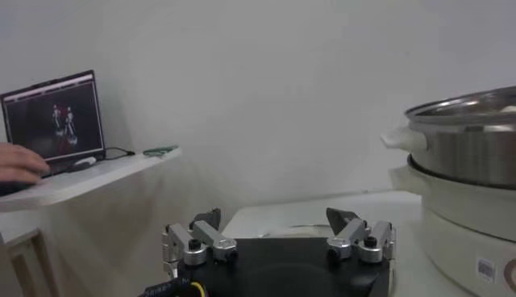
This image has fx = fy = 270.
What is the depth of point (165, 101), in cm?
76.1
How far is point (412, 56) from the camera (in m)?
0.600
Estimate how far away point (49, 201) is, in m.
0.372
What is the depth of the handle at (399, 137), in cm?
35.6
